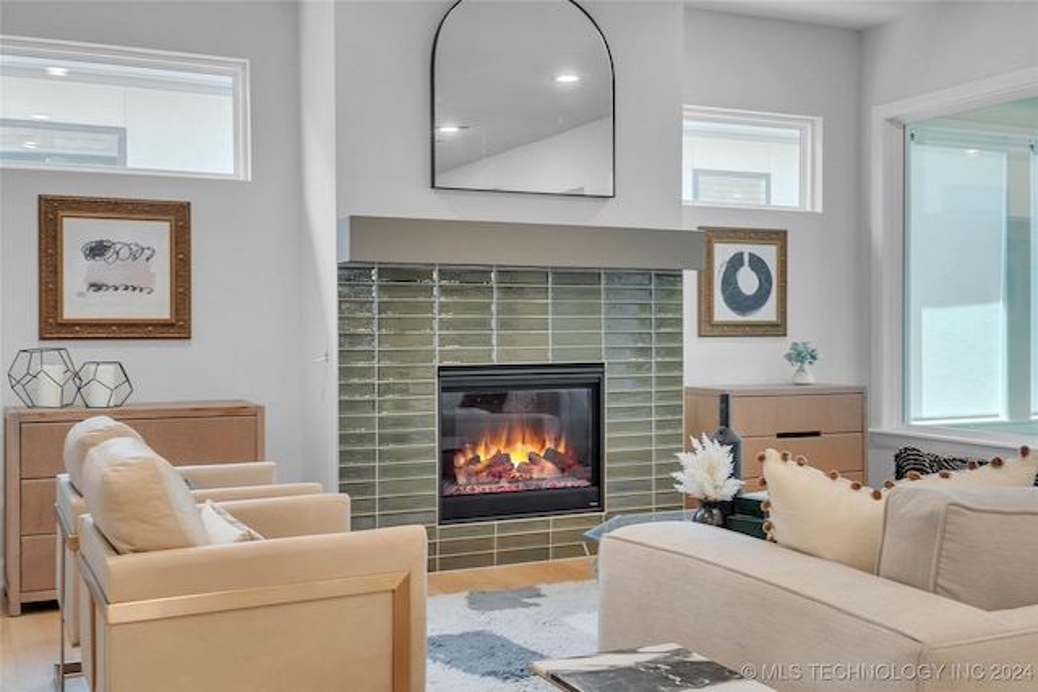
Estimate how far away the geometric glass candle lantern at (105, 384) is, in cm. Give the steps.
Edge pixels: (78, 384), (132, 384)
Physical size ≈ 24.5 cm
Apparent size = 132 - 78 = 54 px
Focal length ≈ 1050 px
Depth = focal length * physical size / apparent size = 1050 * 24.5 / 54 = 476.4 cm
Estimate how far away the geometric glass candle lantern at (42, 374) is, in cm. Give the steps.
Edge pixels: (7, 377), (77, 377)
Physical size ≈ 32.4 cm
Apparent size = 77 - 7 = 70 px
Depth = focal length * physical size / apparent size = 1050 * 32.4 / 70 = 486.0 cm
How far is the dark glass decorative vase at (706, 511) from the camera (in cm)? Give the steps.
Edge pixels: (692, 517), (725, 517)
Physical size ≈ 10.6 cm
Apparent size = 725 - 692 = 33 px
Depth = focal length * physical size / apparent size = 1050 * 10.6 / 33 = 337.3 cm
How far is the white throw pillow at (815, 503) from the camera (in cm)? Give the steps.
Edge pixels: (761, 479), (883, 518)
Physical size ≈ 28.6 cm
Apparent size = sqrt((883 - 761)^2 + (518 - 479)^2) = 128 px
Depth = focal length * physical size / apparent size = 1050 * 28.6 / 128 = 234.6 cm
